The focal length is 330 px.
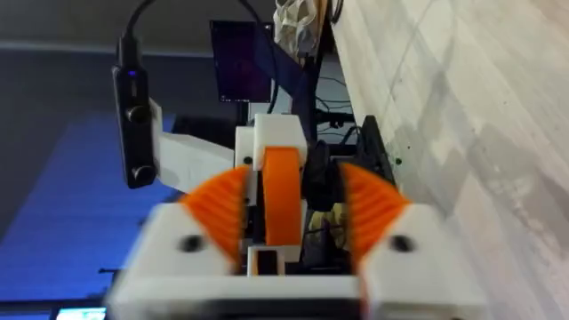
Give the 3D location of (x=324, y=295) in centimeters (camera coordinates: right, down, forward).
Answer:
(1.2, 4.6, 10.8)

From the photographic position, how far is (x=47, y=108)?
2.785 m

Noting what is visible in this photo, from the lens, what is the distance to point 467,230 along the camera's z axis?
0.895ft

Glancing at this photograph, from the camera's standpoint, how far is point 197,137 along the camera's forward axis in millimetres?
346

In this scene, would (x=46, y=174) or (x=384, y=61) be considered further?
(x=46, y=174)

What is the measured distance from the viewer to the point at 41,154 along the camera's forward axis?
2.578 meters

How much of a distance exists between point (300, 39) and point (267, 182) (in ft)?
4.478

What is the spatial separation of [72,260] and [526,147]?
2702 millimetres

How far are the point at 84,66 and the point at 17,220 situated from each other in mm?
1496

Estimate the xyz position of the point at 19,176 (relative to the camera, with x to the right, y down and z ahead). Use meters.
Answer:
(-2.052, 0.161, 2.473)

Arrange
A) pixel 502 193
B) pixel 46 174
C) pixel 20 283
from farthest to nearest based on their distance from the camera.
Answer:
1. pixel 46 174
2. pixel 20 283
3. pixel 502 193

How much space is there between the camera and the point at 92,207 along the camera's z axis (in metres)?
2.422

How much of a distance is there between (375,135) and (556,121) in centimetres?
27.1

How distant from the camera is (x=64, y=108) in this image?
9.189 ft

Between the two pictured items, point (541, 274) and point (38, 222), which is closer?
point (541, 274)

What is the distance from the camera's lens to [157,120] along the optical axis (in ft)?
1.036

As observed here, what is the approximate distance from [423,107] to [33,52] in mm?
3825

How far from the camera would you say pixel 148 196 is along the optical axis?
8.257 ft

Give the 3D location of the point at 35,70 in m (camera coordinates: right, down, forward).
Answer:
(-2.307, -0.772, 2.956)

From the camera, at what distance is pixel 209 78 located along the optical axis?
3235 millimetres

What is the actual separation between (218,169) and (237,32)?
167.8 centimetres

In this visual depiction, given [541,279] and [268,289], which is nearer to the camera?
[268,289]

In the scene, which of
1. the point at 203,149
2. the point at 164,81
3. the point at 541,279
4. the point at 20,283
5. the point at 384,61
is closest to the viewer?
the point at 541,279
